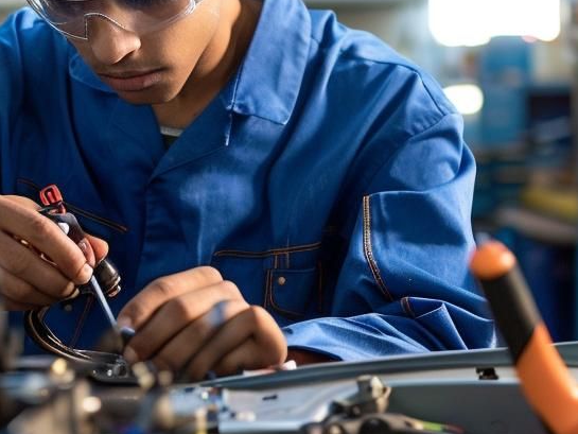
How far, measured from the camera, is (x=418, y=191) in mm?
1460

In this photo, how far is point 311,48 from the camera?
1.65 meters

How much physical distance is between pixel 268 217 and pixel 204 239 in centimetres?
10

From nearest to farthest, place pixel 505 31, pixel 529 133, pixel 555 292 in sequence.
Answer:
pixel 555 292 < pixel 529 133 < pixel 505 31

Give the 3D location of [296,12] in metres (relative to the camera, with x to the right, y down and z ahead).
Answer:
(0.01, -0.31, 1.65)

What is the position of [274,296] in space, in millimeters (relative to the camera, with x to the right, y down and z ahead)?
(-23, 112, 1568)

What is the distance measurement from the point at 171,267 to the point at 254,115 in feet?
0.81

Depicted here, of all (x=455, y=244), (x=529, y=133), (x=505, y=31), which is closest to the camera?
(x=455, y=244)

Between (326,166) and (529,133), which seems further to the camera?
(529,133)

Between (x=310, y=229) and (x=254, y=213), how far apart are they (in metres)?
0.08

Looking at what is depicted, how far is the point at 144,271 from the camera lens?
157 centimetres

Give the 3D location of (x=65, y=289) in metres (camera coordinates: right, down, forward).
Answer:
(-0.25, 0.08, 1.23)

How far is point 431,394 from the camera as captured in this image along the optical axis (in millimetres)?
969

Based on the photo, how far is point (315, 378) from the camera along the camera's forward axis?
96cm

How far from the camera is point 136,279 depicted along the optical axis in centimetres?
159

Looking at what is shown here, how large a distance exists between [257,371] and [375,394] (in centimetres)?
19

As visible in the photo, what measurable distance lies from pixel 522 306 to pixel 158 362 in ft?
1.48

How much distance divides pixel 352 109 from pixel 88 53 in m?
0.42

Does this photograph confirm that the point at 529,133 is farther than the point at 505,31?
No

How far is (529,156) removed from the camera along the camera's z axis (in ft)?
26.6

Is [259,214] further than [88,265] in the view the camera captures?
Yes

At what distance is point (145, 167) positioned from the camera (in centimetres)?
158

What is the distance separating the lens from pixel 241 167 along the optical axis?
61.1 inches
